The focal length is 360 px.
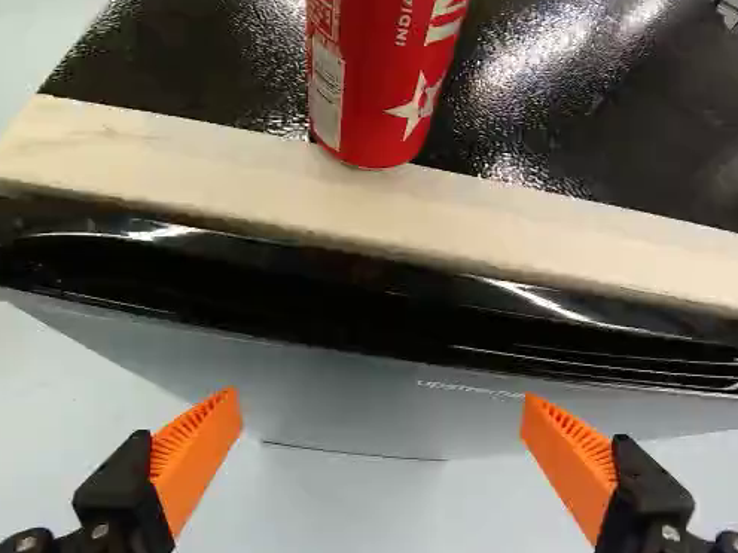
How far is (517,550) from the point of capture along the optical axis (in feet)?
2.48

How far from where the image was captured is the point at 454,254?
0.16m

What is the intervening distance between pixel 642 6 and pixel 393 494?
904 mm

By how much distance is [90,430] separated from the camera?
0.78 meters

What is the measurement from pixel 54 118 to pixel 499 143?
0.22 m

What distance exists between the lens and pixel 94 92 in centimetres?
19.2

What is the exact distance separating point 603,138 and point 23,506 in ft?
3.68

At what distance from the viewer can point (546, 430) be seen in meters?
0.15

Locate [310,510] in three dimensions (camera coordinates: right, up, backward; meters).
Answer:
(-0.133, -0.527, -0.746)

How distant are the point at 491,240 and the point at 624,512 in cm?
11.5

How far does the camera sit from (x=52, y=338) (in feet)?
2.89

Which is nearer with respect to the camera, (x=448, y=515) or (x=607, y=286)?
(x=607, y=286)

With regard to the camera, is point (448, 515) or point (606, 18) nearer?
point (606, 18)

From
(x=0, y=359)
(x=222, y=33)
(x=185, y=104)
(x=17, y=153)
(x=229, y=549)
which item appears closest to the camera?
(x=17, y=153)

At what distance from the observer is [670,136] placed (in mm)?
241

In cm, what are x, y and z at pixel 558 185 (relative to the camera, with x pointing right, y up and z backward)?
(10.4, 4.9, -19.9)

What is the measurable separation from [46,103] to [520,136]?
241 mm

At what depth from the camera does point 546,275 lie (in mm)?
162

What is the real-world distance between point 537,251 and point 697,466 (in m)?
1.27

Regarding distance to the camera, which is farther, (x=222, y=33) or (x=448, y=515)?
(x=448, y=515)

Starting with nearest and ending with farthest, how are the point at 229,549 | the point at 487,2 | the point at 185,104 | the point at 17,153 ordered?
1. the point at 17,153
2. the point at 185,104
3. the point at 487,2
4. the point at 229,549

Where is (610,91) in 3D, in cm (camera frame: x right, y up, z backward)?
(16.8, 12.8, -25.6)

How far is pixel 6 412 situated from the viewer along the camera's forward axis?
777 millimetres
